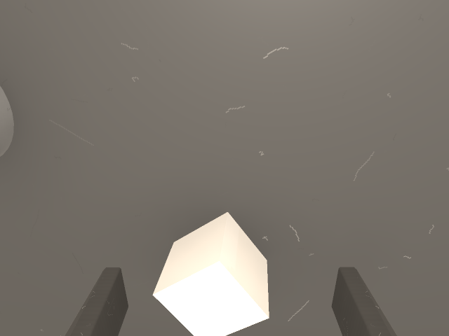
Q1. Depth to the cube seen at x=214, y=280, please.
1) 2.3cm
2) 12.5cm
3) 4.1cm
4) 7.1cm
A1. 2)

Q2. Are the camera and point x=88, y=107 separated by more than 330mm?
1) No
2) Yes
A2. 1)

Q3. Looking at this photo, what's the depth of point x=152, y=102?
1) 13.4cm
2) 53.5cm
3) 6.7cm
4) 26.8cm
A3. 1)

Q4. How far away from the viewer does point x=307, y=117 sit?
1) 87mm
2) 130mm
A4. 2)

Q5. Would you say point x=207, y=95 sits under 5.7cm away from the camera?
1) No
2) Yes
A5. 1)

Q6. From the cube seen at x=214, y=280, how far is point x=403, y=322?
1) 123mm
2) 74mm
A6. 1)

